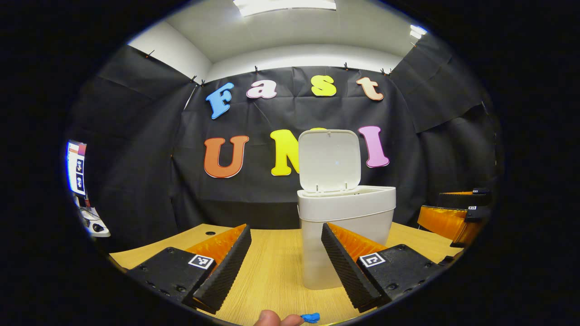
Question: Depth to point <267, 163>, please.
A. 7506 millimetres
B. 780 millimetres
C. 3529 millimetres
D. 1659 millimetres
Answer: B

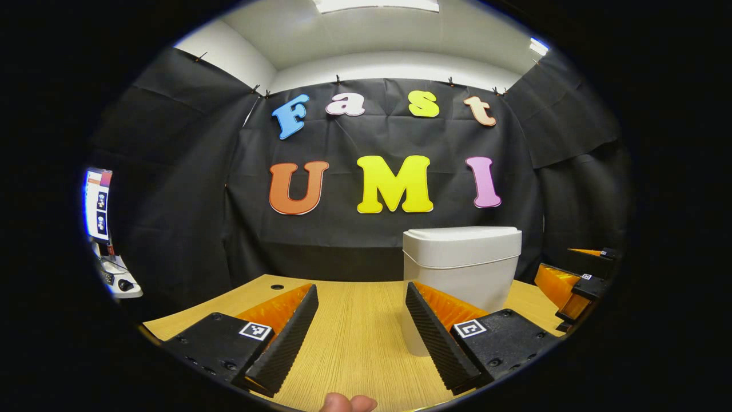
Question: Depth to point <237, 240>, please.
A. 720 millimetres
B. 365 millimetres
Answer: A

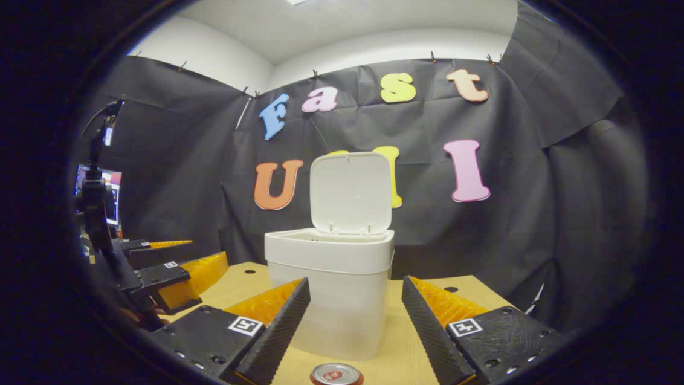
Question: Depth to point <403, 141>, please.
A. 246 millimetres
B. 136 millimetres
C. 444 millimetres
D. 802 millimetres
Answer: D

